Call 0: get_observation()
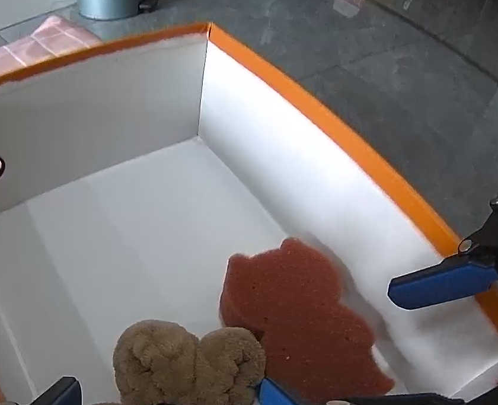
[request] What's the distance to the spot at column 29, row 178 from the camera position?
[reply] 0.291 metres.
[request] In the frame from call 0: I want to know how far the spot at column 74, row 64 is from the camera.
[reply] 0.259 metres.
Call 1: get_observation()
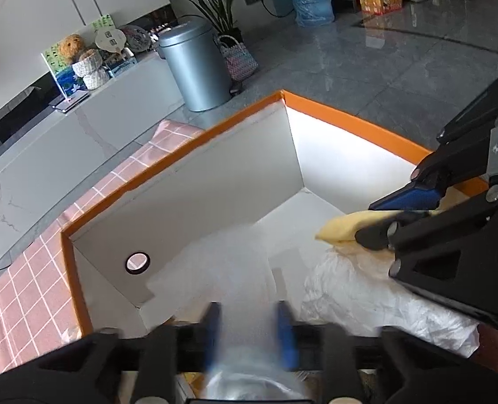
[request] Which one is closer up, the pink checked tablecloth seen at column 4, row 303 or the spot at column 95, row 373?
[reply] The spot at column 95, row 373.
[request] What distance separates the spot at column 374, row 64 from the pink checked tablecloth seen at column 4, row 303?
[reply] 1.635 metres.
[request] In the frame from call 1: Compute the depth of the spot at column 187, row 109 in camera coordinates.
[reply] 1.551 metres.
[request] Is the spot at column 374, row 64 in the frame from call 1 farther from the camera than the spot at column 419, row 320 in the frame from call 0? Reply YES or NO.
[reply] YES.
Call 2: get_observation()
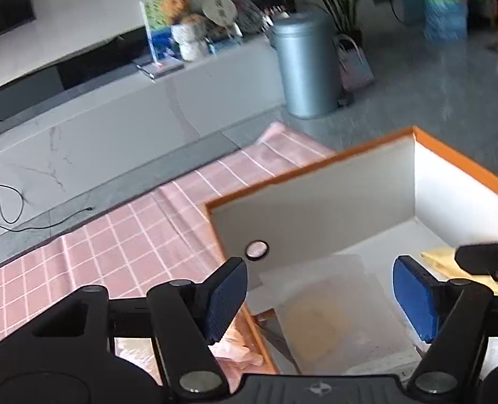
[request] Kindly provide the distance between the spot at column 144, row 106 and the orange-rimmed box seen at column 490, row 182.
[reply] 1.384 metres.
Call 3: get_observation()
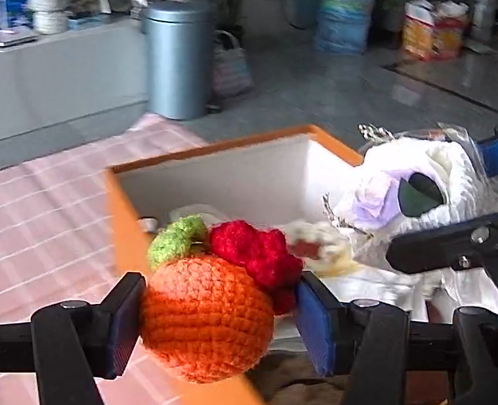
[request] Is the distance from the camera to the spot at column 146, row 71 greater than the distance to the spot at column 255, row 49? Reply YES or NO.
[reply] NO.
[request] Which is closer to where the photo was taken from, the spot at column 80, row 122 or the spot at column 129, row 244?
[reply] The spot at column 129, row 244.
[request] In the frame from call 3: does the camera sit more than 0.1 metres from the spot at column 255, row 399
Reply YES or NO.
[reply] YES.
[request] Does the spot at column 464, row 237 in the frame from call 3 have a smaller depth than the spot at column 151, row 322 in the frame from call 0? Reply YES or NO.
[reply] YES.
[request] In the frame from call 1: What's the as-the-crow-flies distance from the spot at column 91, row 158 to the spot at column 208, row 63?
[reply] 0.667 metres.
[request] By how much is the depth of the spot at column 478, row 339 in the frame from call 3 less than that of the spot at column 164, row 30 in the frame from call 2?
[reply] 1.478 metres.
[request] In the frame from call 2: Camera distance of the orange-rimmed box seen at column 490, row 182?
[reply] 0.269 metres.
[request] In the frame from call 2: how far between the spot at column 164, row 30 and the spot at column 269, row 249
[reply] 1.471 metres.
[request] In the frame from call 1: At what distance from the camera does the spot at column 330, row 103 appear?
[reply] 1.234 metres.
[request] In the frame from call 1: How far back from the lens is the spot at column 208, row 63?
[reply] 1.346 metres.
